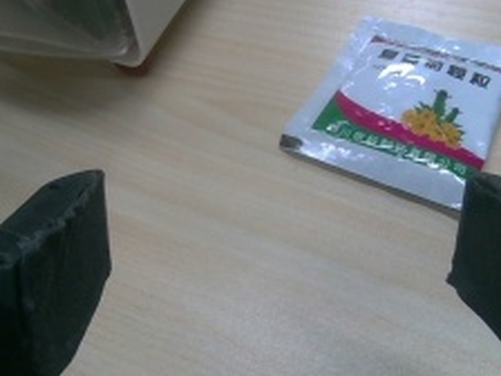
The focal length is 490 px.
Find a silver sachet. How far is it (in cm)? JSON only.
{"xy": [405, 108], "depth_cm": 18.0}
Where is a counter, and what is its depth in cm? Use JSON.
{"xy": [233, 265], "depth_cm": 15.7}
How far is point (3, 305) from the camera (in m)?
0.063
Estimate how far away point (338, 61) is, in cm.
20.6
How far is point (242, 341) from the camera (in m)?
0.142
